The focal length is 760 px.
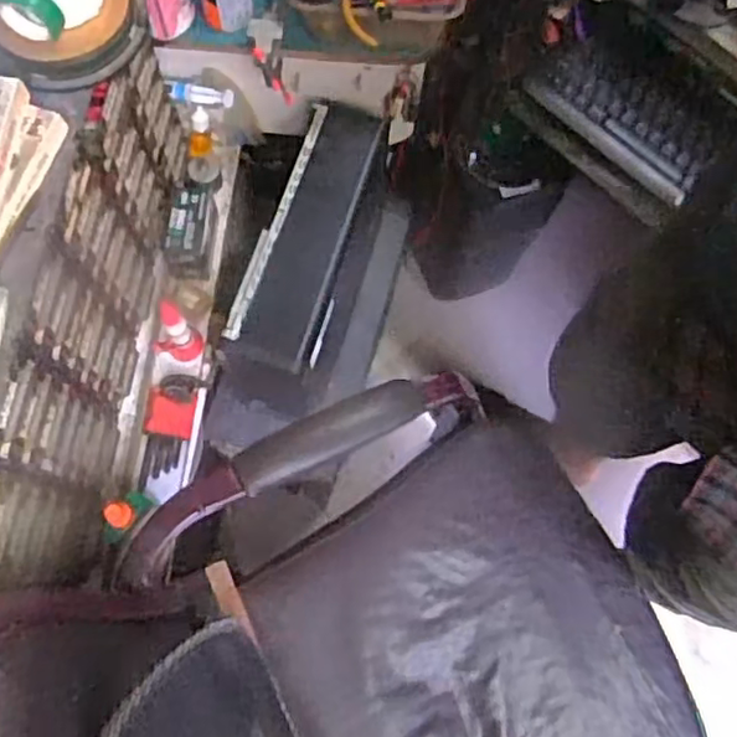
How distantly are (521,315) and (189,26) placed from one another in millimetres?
1006

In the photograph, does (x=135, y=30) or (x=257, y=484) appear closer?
(x=135, y=30)

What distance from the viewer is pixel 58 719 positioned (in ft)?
1.527

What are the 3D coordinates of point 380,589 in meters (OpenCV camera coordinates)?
(0.012, 0.255, 0.918)

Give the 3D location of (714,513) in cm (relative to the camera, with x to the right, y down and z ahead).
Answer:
(28.0, 11.5, 65.0)

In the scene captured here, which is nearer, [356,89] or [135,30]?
[135,30]

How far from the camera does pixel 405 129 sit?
0.902 m

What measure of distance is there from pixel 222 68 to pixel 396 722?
2.496 ft

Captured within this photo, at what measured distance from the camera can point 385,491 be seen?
95.2 centimetres

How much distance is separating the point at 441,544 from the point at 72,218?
0.567 meters

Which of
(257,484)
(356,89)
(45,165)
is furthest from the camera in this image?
(356,89)

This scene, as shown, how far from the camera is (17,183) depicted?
1.845 feet

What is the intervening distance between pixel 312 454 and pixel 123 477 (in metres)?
0.229

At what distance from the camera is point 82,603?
1.811 ft

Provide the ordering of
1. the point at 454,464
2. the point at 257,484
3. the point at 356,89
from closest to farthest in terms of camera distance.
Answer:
1. the point at 257,484
2. the point at 356,89
3. the point at 454,464

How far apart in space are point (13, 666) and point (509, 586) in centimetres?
60.8

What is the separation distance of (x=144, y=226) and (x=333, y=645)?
0.515 m

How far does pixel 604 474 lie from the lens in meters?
1.347

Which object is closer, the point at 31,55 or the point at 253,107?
the point at 31,55

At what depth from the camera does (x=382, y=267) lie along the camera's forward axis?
1.109 metres

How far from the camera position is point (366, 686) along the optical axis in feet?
2.820

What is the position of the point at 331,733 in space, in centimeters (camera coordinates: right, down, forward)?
(-4.1, 39.4, 86.8)

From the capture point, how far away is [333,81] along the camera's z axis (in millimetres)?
845
